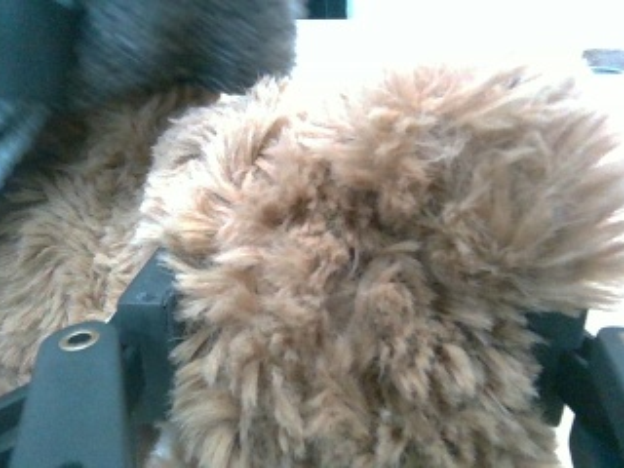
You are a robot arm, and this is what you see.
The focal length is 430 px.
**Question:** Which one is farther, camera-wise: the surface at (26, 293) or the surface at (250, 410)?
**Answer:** The surface at (26, 293)

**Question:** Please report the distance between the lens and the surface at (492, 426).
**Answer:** 0.07 metres

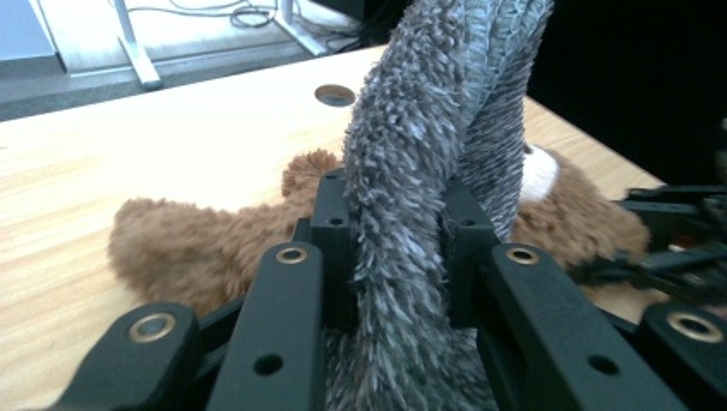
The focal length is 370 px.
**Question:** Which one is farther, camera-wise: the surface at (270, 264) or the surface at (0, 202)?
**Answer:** The surface at (0, 202)

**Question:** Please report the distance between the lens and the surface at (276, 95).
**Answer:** 0.43 metres

